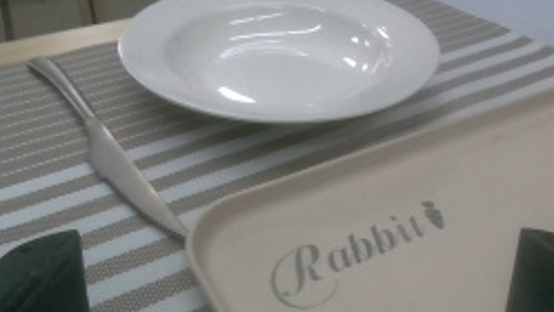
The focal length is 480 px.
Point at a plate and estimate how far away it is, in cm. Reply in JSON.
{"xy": [254, 50], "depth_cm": 36.7}
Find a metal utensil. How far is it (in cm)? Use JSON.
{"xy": [110, 159], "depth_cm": 27.3}
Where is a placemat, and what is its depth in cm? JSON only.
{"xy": [27, 192], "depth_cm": 25.5}
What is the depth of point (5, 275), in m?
0.07
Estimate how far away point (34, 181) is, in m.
0.26
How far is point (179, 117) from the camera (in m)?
0.31
